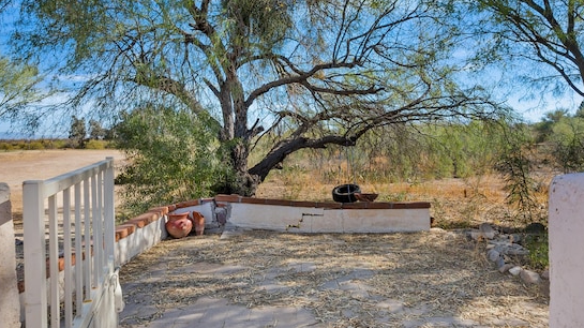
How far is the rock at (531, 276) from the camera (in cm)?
359.6
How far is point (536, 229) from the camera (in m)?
5.40
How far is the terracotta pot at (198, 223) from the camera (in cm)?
561.3
